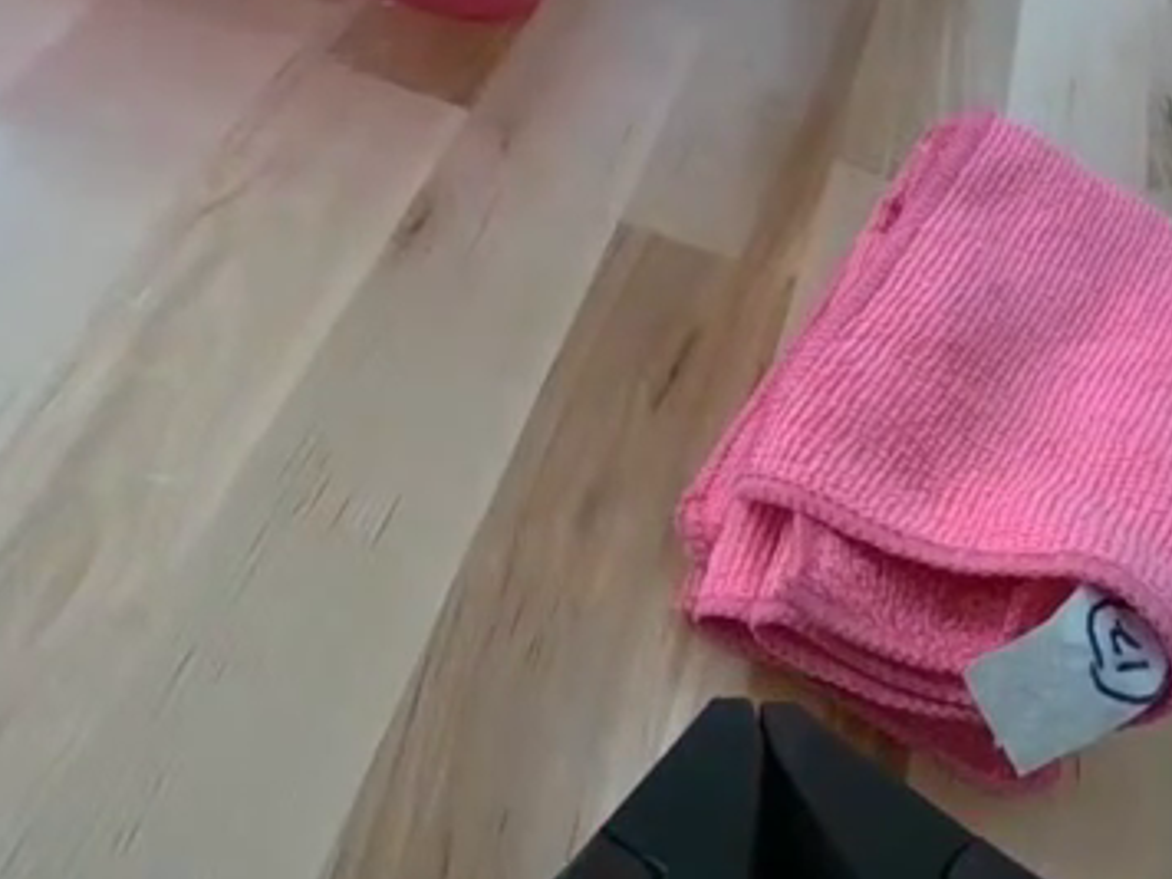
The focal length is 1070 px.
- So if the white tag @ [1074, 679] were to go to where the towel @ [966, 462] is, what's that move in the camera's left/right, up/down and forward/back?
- left 1.3 centimeters, up 3.6 centimeters, forward 1.7 centimeters
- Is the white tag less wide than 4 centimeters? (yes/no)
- yes
